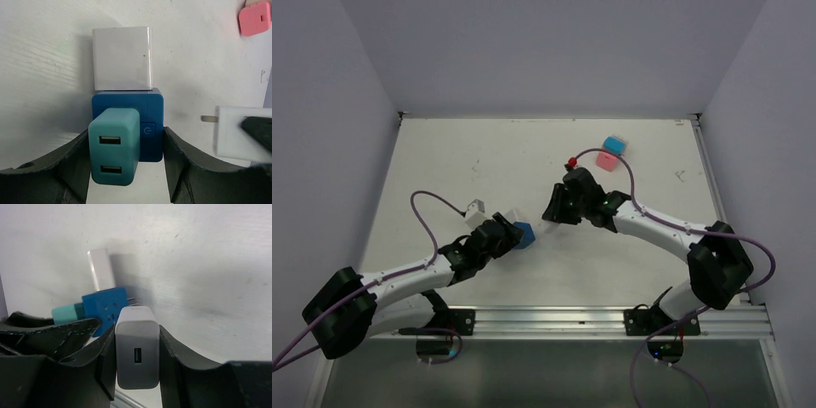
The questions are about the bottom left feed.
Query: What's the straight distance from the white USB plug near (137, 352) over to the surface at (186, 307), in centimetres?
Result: Roughly 13.4 centimetres in a straight line.
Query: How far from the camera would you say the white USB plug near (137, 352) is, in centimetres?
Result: 11.6 centimetres.
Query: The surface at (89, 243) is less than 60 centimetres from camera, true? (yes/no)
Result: yes
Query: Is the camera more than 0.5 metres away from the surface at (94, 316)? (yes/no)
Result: no
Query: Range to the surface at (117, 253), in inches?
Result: Estimated at 10.4 inches.
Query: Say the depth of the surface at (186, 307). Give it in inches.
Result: 9.0 inches, roughly.
